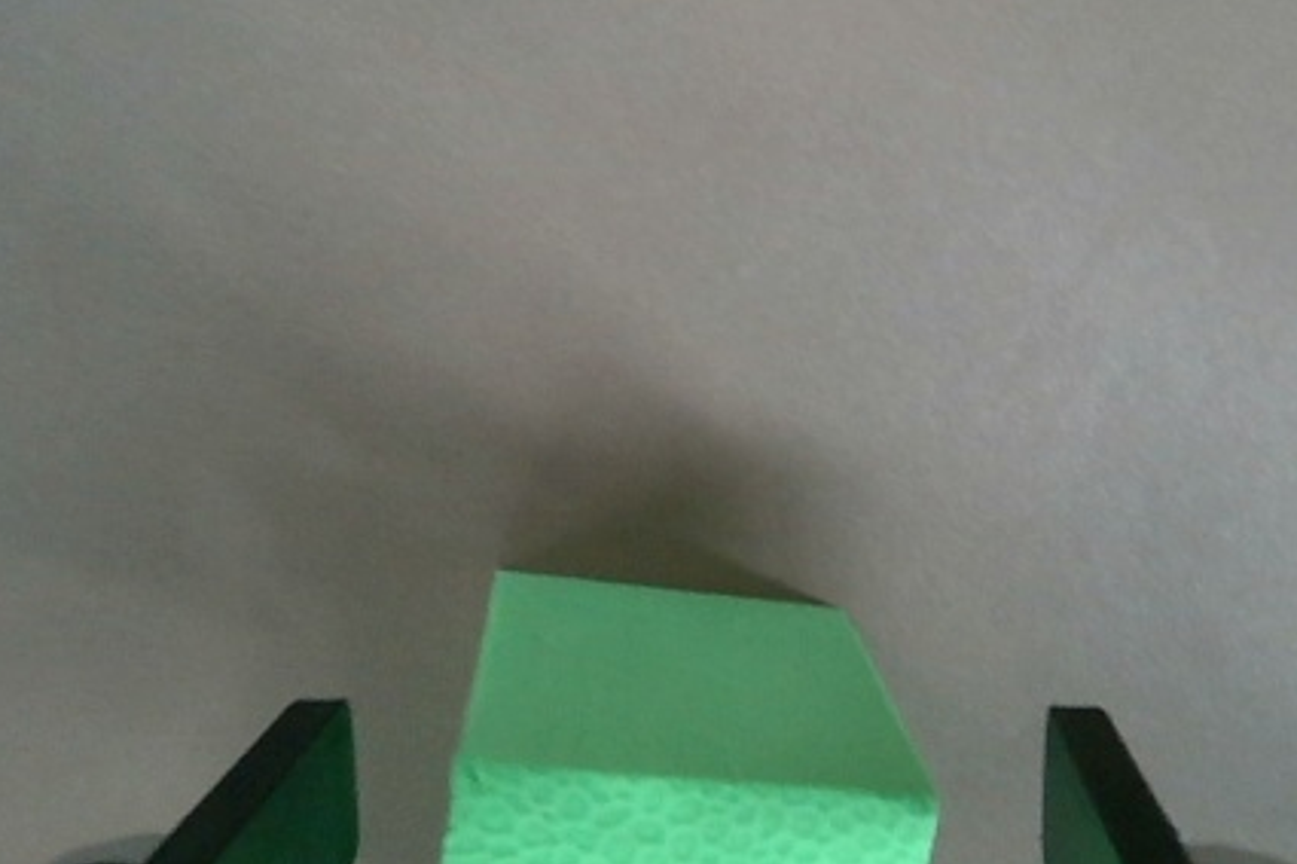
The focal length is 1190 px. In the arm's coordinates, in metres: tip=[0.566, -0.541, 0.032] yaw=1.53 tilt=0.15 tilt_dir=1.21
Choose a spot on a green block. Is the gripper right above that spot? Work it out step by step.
Green block: pixel (685, 807)
Going straight down, the gripper lands at: (698, 775)
Error right in the image: about -0.003 m
Error up in the image: about 0.010 m, ignoring height (the point only appears below the landing spot because of the viewpoint)
Image right, in the arm's axes = (cos(yaw), sin(yaw)) = (cos(1.53), sin(1.53)) = (0.041, 0.999)
Image up, in the arm's axes = (-sin(yaw), cos(yaw)) = (-0.999, 0.041)
Move = error right * image right + error up * image up = -0.003 * (0.041, 0.999) + 0.010 * (-0.999, 0.041) = (-0.010, -0.003) m
New position = tip + move = (0.566, -0.541) + (-0.010, -0.003) = (0.556, -0.544) m
Distance to move = sqrt((-0.010)^2 + (-0.003)^2) = 0.010 m
Lined up (within 0.02 m)? 0.010 < 0.02, so yes
